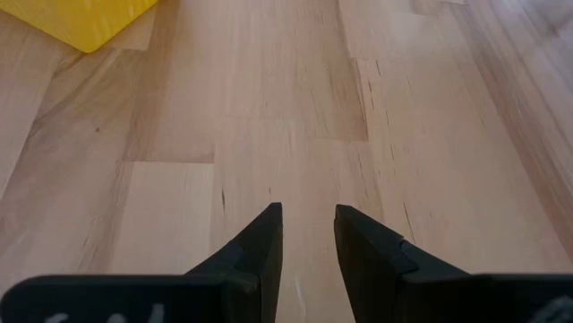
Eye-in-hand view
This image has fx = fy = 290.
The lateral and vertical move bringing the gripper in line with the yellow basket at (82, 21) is 119 millimeters to the left and 72 millimeters up.
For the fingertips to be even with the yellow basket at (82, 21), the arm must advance 74 millimeters.
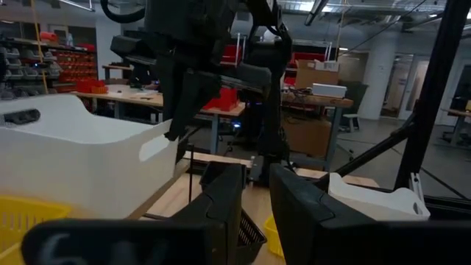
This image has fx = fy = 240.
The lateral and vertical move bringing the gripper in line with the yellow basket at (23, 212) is 201 millimeters to the left and 82 millimeters down.
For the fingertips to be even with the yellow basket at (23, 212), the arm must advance 77 millimeters.
